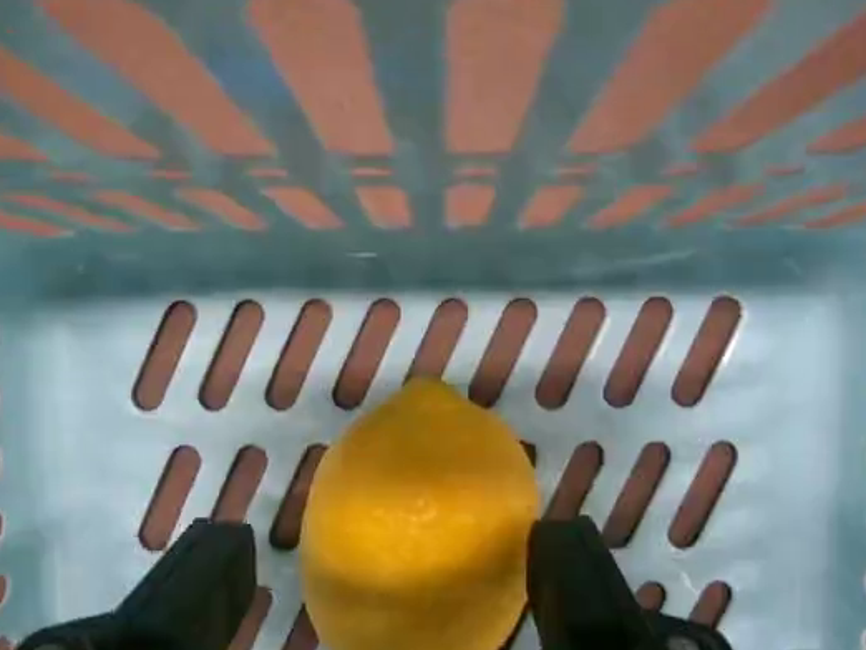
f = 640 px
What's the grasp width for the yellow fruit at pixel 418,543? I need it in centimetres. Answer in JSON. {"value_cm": 7.2}
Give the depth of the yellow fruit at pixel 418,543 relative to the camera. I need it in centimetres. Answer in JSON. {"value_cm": 14.9}
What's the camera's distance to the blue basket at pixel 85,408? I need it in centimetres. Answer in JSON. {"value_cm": 20.6}
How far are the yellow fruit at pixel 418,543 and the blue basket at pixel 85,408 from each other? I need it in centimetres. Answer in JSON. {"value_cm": 12.6}
